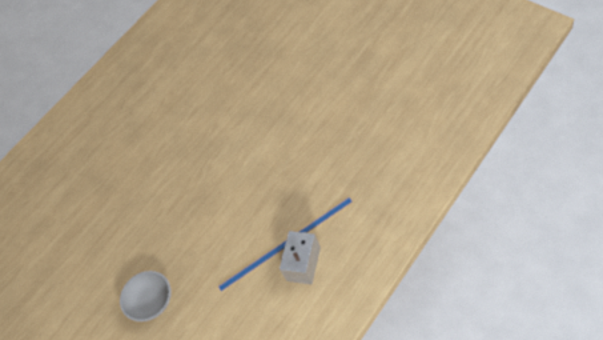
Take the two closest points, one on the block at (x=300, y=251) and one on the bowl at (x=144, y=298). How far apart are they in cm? 17.6
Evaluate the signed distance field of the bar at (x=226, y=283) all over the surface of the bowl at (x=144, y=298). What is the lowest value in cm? 7.1
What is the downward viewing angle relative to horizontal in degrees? 59
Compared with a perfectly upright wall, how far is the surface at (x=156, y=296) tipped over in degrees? 88
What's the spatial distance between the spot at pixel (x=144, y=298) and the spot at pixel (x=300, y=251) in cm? 26.4
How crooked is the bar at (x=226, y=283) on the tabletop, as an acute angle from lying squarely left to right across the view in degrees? 32
